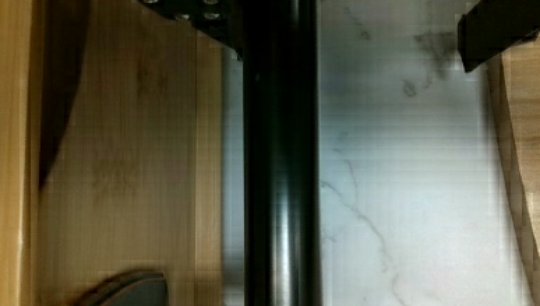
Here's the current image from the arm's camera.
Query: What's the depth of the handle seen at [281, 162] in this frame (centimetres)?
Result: 11.6 centimetres
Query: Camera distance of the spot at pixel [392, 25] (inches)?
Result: 7.8 inches
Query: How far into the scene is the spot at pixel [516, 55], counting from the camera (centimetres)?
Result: 17.2 centimetres
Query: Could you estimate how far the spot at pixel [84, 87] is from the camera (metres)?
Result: 0.110 metres
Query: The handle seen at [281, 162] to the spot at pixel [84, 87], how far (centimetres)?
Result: 5.5 centimetres
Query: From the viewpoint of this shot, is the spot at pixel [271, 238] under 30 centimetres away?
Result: yes
